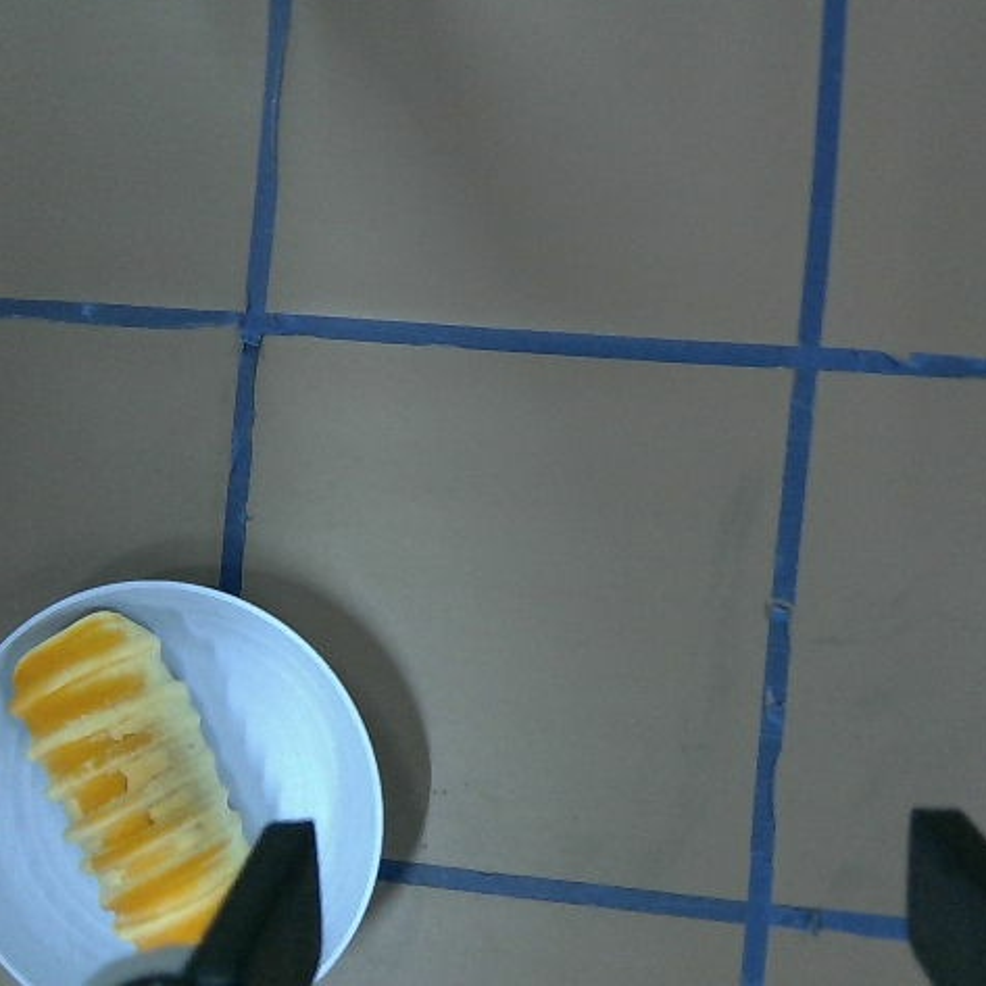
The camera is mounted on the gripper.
Relative to the end effector, the bread falls on the left.
Measured along the approach axis, the fingertips are short of the plate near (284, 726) by 265 millimetres.
To grasp the plate, the jaws have to slide left.
The approach-axis offset between the TCP and the bread is 230 millimetres.
